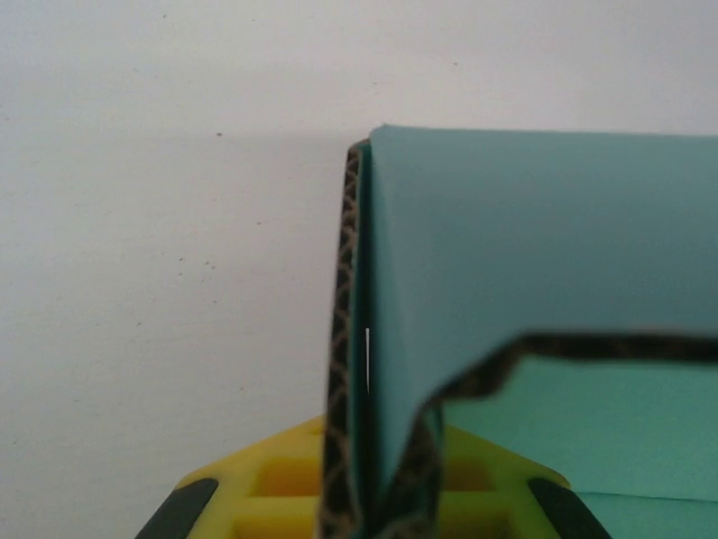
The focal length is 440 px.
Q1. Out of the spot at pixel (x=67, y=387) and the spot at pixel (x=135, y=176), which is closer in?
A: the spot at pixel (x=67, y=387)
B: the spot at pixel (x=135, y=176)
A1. A

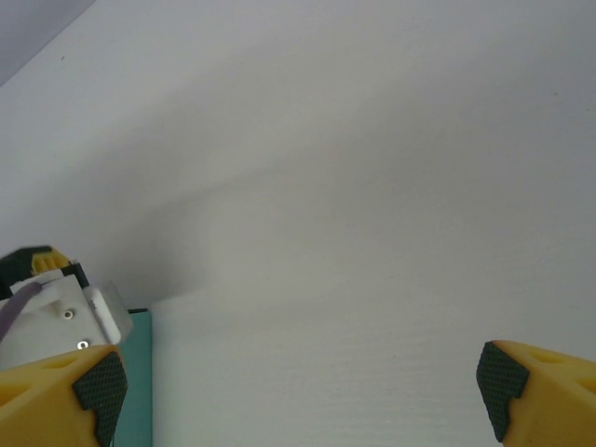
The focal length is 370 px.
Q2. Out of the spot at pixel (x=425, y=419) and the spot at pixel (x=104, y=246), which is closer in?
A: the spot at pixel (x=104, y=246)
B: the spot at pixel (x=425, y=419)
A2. B

